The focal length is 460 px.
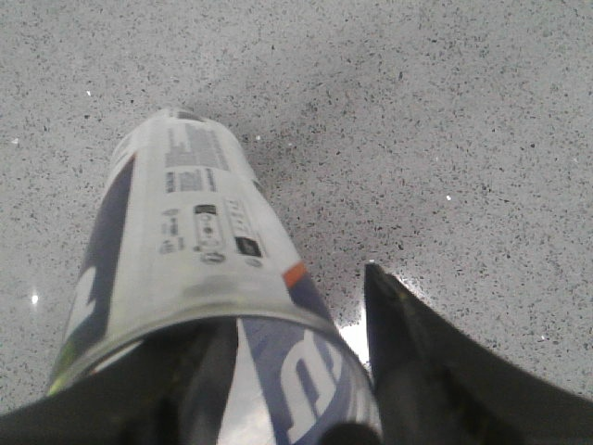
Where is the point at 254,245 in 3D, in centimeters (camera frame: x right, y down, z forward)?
(-1.1, 1.1, 11.8)

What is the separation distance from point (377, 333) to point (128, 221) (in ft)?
0.245

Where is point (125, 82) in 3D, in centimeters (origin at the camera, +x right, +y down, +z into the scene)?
(-11.4, -8.0, 30.5)

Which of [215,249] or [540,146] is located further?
[540,146]

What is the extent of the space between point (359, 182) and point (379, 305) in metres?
0.200

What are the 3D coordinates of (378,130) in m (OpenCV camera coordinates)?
(0.054, -0.049, 0.302)

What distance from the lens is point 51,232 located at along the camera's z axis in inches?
11.42

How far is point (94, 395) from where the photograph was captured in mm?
62

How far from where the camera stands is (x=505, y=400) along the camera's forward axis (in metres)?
0.060

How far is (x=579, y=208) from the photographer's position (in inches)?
11.65

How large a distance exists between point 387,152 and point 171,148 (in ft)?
0.541

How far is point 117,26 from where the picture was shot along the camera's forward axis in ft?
1.019

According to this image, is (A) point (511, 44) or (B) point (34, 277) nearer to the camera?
(B) point (34, 277)

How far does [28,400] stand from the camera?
27.5cm

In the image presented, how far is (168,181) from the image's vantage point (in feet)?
0.480

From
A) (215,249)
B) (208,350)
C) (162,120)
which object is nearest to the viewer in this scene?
(208,350)

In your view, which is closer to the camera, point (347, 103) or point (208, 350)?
point (208, 350)

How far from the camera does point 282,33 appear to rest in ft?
1.022

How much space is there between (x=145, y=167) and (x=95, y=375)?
4.05 inches

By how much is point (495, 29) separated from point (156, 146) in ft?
0.824

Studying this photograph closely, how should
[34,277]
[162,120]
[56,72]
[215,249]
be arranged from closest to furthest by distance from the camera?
[215,249] < [162,120] < [34,277] < [56,72]

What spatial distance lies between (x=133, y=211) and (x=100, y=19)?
9.23 inches

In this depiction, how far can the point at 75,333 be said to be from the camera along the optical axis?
9.8 cm
